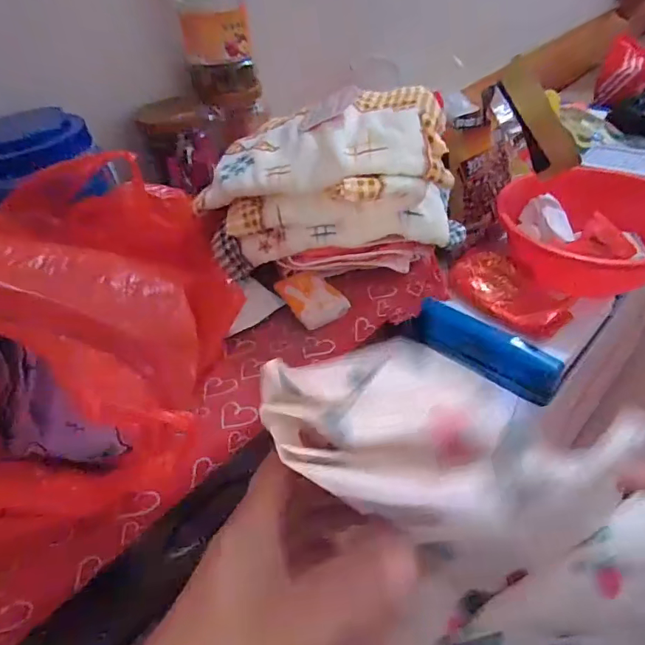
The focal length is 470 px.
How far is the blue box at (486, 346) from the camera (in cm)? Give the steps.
Edges: (419, 311), (558, 388)
Physical size ≈ 26.6 cm
Size in the image = √((558 − 419)² + (388 − 311)²) = 159 px
Depth = focal length × physical size ÷ size in the image = 470 × 26.6 ÷ 159 = 78.6 cm
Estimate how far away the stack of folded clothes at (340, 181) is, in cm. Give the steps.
Edges: (195, 209), (448, 168)
Physical size ≈ 29.0 cm
Size in the image = √((448 − 195)² + (209 − 168)²) = 256 px
Depth = focal length × physical size ÷ size in the image = 470 × 29.0 ÷ 256 = 53.2 cm
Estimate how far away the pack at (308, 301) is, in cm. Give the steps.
Edges: (293, 274), (330, 323)
Physical size ≈ 6.9 cm
Size in the image = √((330 − 293)² + (323 − 274)²) = 61 px
Depth = focal length × physical size ÷ size in the image = 470 × 6.9 ÷ 61 = 53.2 cm
